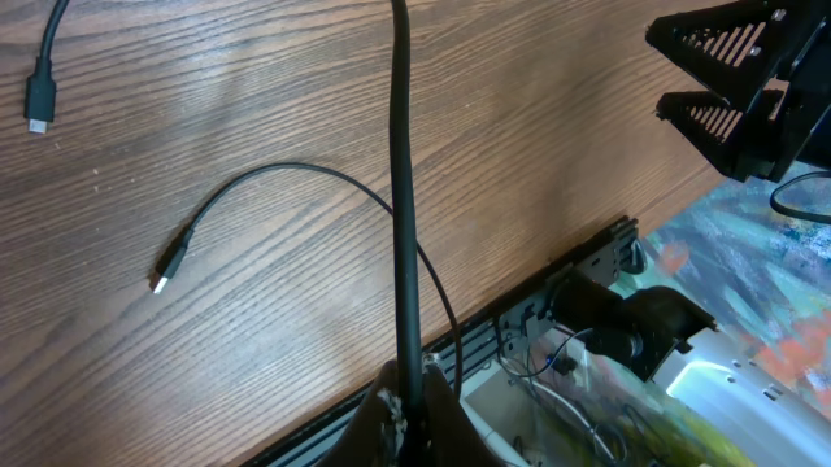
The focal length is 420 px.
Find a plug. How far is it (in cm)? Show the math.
Pixel: (42, 90)
Edge pixels: (40, 57), (40, 132)
Size in pixels = 132 − 57 = 75 px
Real size ≈ 4.1 cm
Depth = focal length × real size / size in pixels = 420 × 4.1 / 75 = 23.0 cm
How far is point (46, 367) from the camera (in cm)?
28.3
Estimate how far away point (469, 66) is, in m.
0.371
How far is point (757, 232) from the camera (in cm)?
85.1
